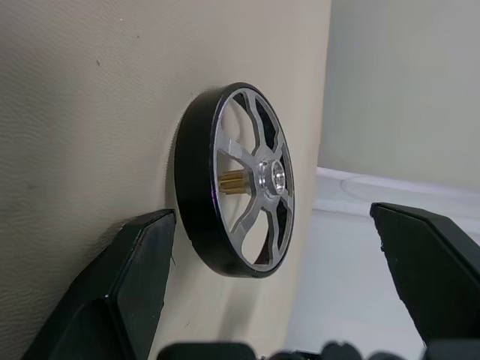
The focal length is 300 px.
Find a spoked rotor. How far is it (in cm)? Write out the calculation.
Location: (236, 180)
Endpoints: (226, 87), (242, 276)
Size in pixels = √((242 - 226)² + (276 - 87)²) = 190 px
Actual size ≈ 7.7 cm
Depth = focal length × actual size / size in pixels = 300 × 7.7 / 190 = 12.2 cm
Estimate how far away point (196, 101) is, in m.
0.115
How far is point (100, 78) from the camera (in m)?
0.077
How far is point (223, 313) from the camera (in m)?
0.177
